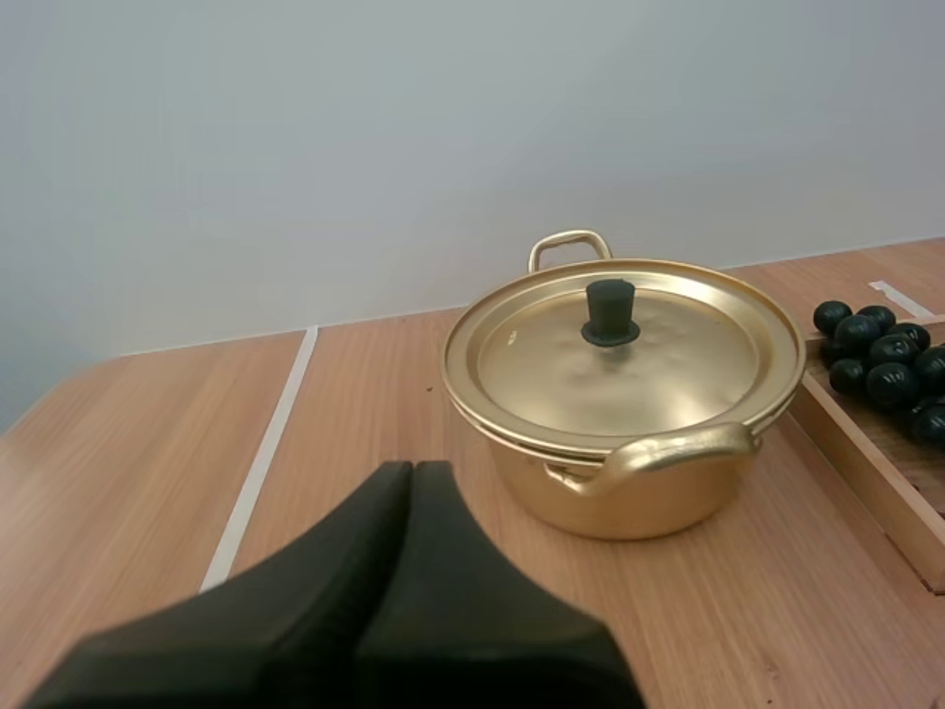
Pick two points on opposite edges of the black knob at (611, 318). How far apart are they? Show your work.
Real size ≈ 3.1 cm
Edges: (611, 279), (611, 346)
Apparent size = 346 − 279 = 67 px
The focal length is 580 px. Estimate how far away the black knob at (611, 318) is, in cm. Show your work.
Depth = focal length × real size ÷ apparent size = 580 × 3.1 ÷ 67 = 26.8 cm
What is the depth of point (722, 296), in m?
0.30
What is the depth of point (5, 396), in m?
0.53
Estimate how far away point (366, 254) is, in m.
0.47
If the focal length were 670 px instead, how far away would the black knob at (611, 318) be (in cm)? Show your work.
Depth = focal length × real size ÷ apparent size = 670 × 3.1 ÷ 67 = 31.0 cm
